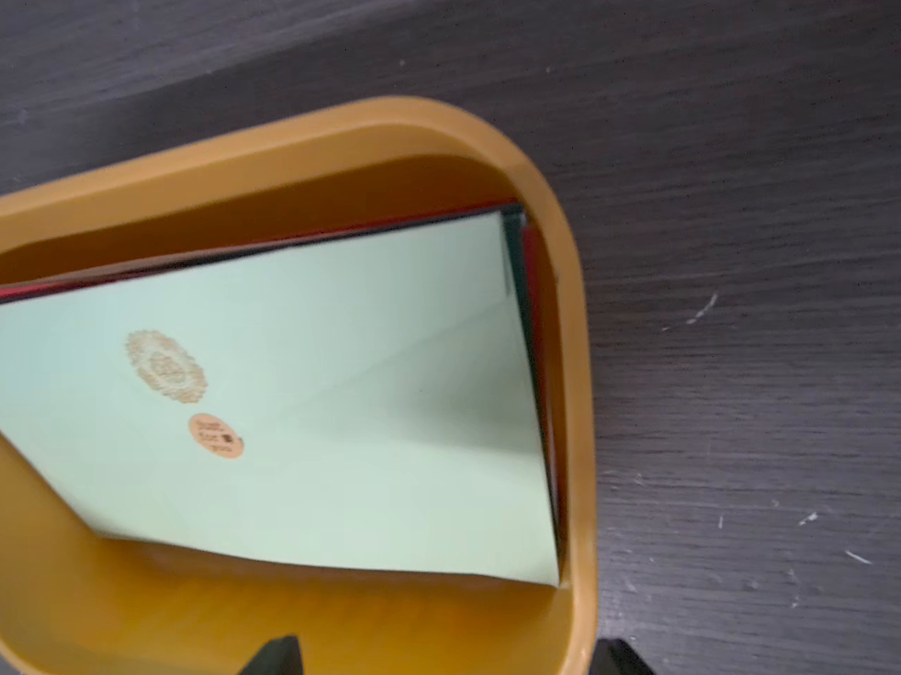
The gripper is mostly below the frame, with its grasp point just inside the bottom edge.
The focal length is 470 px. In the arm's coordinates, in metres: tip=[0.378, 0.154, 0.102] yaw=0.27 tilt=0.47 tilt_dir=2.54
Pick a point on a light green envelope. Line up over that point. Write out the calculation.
Light green envelope: pixel (345, 352)
Spot straight below the gripper: (516, 549)
Offset right in the image ~ -0.042 m
Offset up in the image ~ 0.056 m
Image right, in the arm's axes = (cos(yaw), sin(yaw)) = (cos(0.27), sin(0.27)) = (0.964, 0.267)
Image up, in the arm's axes = (-sin(yaw), cos(yaw)) = (-0.267, 0.964)
Move = offset right * image right + offset up * image up = -0.042 * (0.964, 0.267) + 0.056 * (-0.267, 0.964) = (-0.055, 0.043) m
Goal = tip + move = (0.378, 0.154) + (-0.055, 0.043) = (0.323, 0.197) m
Length of the move = sqrt((-0.055)**2 + 0.043**2) = 0.070 m
Lined up before moving (within 0.02 m)? 0.070 >= 0.02, so no
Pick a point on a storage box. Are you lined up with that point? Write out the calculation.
Storage box: pixel (443, 662)
Spot straight below the gripper: (516, 549)
Offset right in the image ~ -0.024 m
Offset up in the image ~ -0.040 m
Image right, in the arm's axes = (cos(yaw), sin(yaw)) = (cos(0.27), sin(0.27)) = (0.964, 0.267)
Image up, in the arm's axes = (-sin(yaw), cos(yaw)) = (-0.267, 0.964)
Move = offset right * image right + offset up * image up = -0.024 * (0.964, 0.267) + (-0.040) * (-0.267, 0.964) = (-0.012, -0.045) m
Goal = tip + move = (0.378, 0.154) + (-0.012, -0.045) = (0.366, 0.109) m
Length of the move = sqrt((-0.012)**2 + (-0.045)**2) = 0.047 m
Lined up (within 0.02 m)? 0.047 >= 0.02, so no
